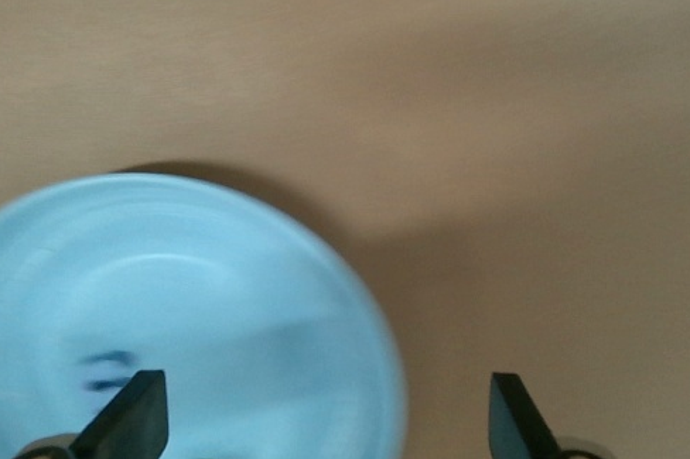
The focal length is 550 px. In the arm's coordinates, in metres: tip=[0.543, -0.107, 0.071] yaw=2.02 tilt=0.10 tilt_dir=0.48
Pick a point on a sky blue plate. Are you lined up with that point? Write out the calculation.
Sky blue plate: pixel (98, 278)
Going straight down, the gripper lands at: (337, 313)
Gap right in the image ≈ -0.103 m
Gap up in the image ≈ 0.014 m
Image right, in the arm's axes = (cos(yaw), sin(yaw)) = (cos(2.02), sin(2.02)) = (-0.434, 0.901)
Image up, in the arm's axes = (-sin(yaw), cos(yaw)) = (-0.901, -0.434)
Move = gap right * image right + gap up * image up = -0.103 * (-0.434, 0.901) + 0.014 * (-0.901, -0.434) = (0.032, -0.099) m
Target = tip + move = (0.543, -0.107) + (0.032, -0.099) = (0.575, -0.206) m
Distance to move = sqrt(0.032^2 + (-0.099)^2) = 0.104 m
Lined up (within 0.02 m)? 0.104 >= 0.02, so no
